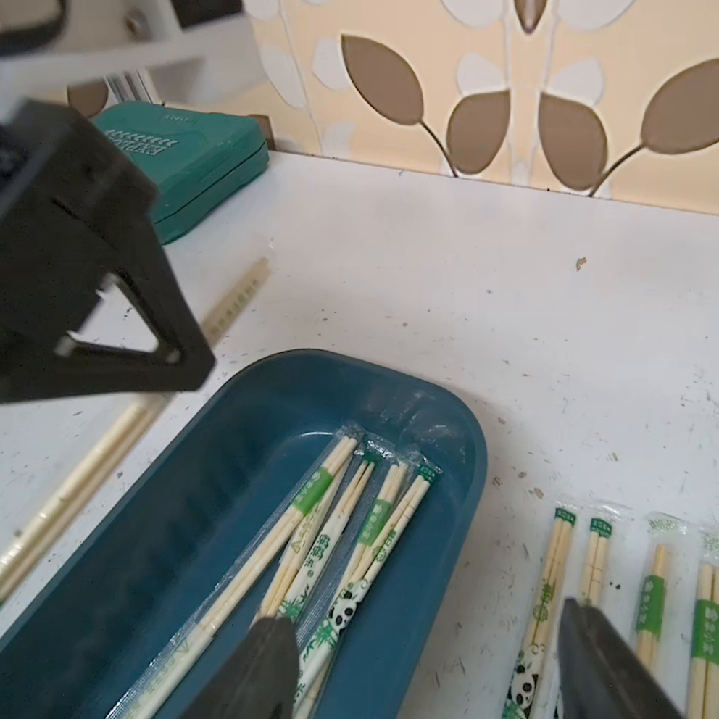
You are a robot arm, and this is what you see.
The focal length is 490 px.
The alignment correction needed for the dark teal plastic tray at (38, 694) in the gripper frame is 176 millimeters to the left and 136 millimeters down.
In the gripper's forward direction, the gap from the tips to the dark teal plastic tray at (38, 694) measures 73 millimeters.
